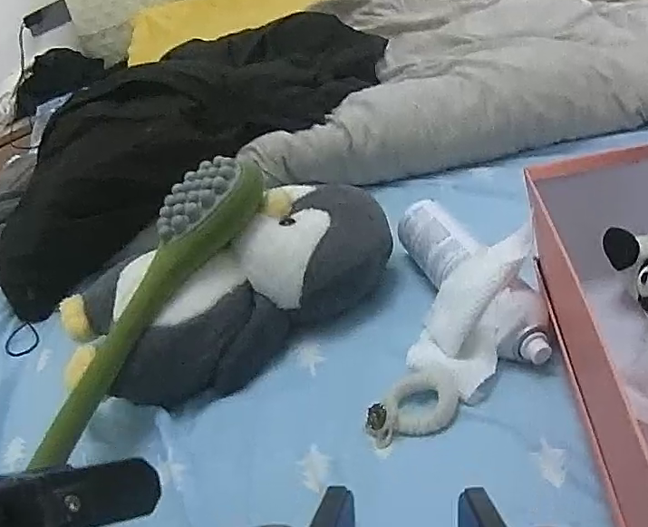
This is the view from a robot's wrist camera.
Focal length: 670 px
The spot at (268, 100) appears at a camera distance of 86 centimetres.
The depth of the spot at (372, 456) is 47 centimetres.
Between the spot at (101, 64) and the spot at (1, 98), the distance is 34 centimetres.
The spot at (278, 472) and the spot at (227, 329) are 14 centimetres apart.
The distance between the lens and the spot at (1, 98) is 193 centimetres.
